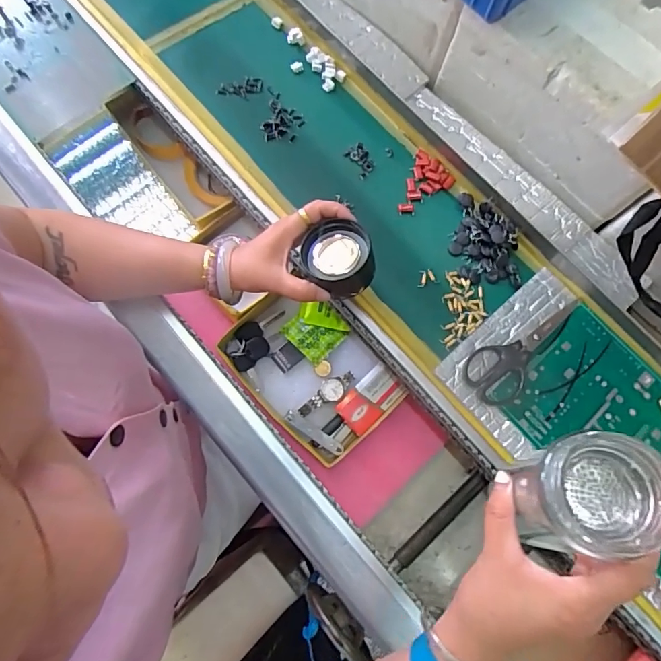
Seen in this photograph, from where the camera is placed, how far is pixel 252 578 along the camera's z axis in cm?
61.1

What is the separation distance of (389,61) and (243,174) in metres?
0.28

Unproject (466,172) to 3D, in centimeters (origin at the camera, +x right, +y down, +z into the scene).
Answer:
(15.6, -18.2, 53.0)

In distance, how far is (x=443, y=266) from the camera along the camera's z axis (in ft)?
1.67

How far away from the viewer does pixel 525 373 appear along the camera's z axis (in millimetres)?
472

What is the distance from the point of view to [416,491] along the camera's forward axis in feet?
1.85

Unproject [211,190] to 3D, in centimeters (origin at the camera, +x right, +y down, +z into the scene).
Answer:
(-16.0, -18.8, 61.6)

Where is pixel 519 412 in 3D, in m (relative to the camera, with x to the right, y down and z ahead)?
(0.189, 0.082, 0.462)

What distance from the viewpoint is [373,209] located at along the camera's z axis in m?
0.53

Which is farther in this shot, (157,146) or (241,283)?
(157,146)

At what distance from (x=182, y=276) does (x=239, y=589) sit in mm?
428

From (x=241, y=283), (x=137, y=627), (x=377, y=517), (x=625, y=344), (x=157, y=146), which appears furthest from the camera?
(x=157, y=146)

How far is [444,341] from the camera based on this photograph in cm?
48.5

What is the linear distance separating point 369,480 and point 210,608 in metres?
0.28

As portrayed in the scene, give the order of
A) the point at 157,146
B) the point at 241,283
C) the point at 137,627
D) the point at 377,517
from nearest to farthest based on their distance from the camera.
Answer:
the point at 137,627 < the point at 241,283 < the point at 377,517 < the point at 157,146

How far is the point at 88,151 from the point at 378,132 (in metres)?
0.41

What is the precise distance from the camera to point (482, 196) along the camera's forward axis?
525mm

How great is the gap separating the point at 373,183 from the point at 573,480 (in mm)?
387

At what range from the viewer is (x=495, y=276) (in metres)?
0.51

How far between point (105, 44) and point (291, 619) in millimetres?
769

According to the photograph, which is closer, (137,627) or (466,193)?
(137,627)

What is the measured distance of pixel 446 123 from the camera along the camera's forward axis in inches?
24.62

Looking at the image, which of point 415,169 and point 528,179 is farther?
point 528,179
